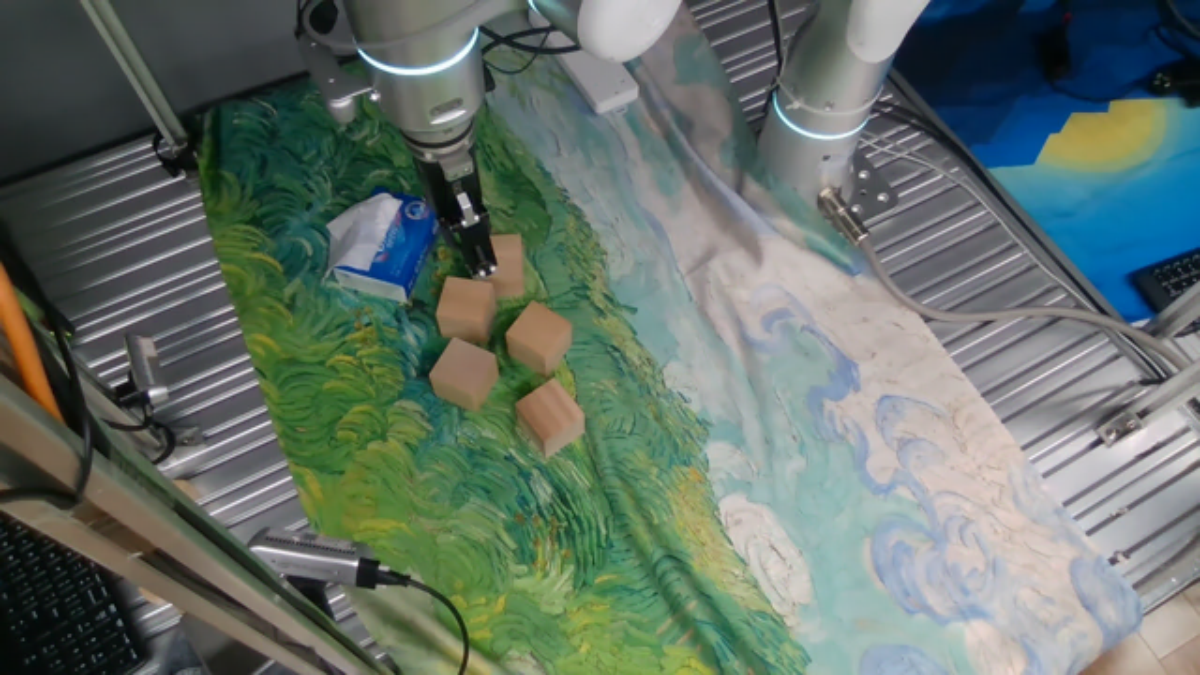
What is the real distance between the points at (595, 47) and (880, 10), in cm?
39.9
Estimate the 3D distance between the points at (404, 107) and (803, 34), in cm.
50.9
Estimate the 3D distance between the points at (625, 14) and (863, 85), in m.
0.488
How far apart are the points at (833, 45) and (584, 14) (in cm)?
44.4
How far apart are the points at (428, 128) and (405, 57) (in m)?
0.082
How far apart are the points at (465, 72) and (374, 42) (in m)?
0.080
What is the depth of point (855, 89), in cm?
100.9
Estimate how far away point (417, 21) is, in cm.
63.7
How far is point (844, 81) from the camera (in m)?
0.996
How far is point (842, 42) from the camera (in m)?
0.950
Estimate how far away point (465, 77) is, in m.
0.714
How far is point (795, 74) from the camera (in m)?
1.028
